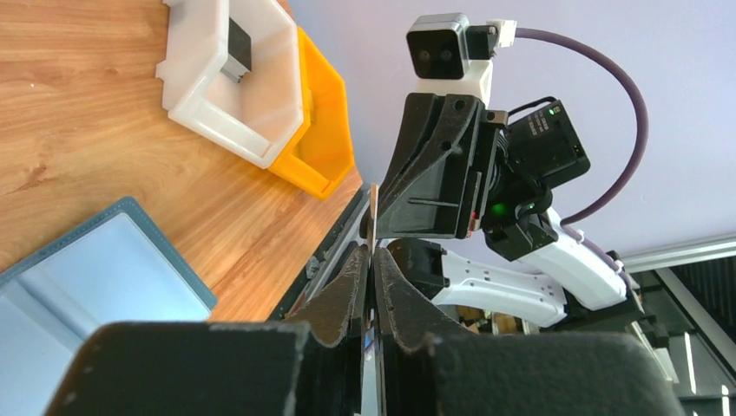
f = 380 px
How far must I translate sideways so my jaws align with the white bin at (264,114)? (Unit: m) Tell me briefly. Answer: 0.122 meters to the left, more or less.
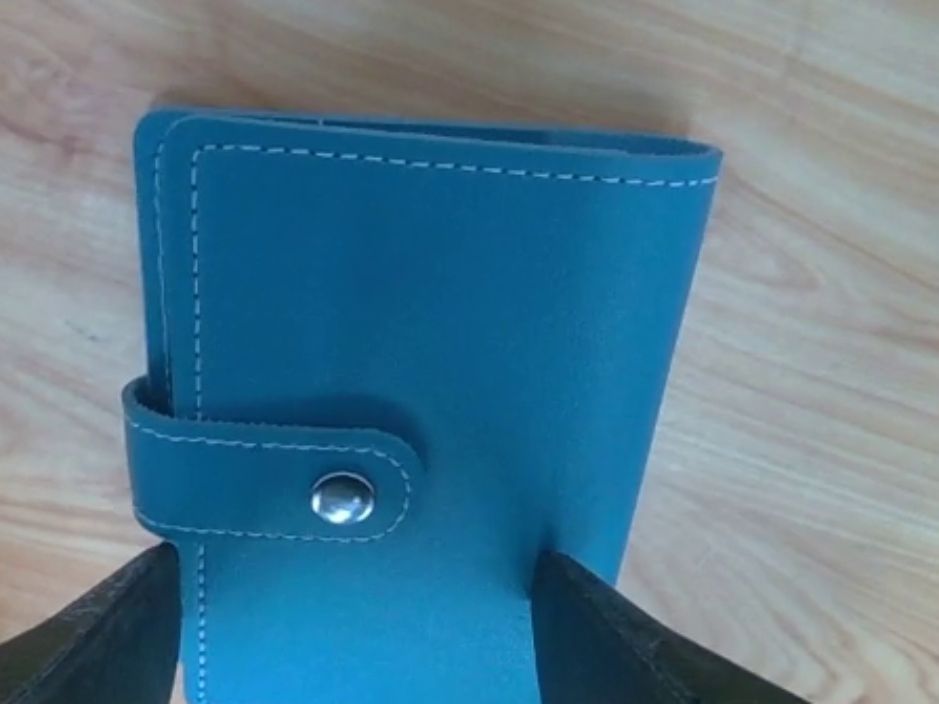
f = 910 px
How far must I translate sideways so my jaws align with the blue card holder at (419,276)? (Unit: m) Tell me briefly. Answer: 0.008 meters to the right, more or less.
